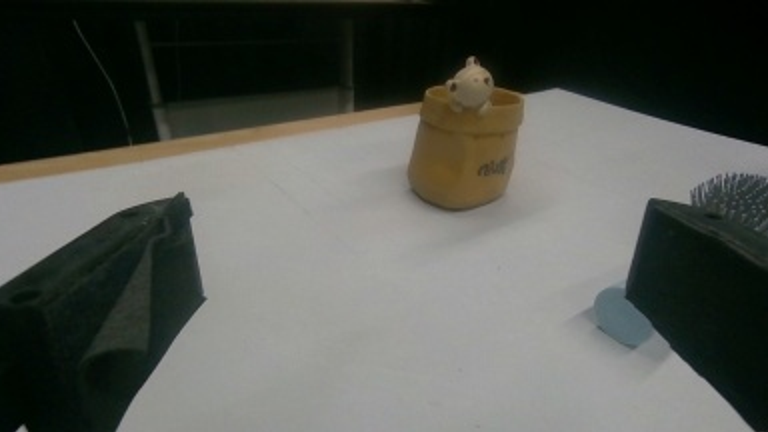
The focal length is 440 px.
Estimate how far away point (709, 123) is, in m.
0.648
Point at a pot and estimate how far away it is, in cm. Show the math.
Position in the image: (467, 147)
Opposite edges: (416, 137), (512, 156)
Span in the image = √((512 - 416)² + (156 - 137)²) = 98 px
Physical span ≈ 7.4 cm
Depth = focal length × physical span / span in the image = 440 × 7.4 / 98 = 33.2 cm
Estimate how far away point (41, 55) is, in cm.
120.6
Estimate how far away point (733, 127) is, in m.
0.617
